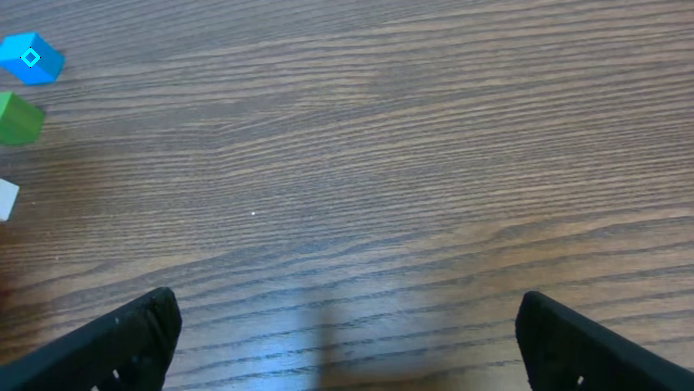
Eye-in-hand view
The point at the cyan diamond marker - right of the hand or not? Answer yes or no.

No.

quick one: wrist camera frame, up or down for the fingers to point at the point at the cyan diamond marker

up

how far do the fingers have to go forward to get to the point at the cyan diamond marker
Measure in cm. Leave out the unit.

21.6

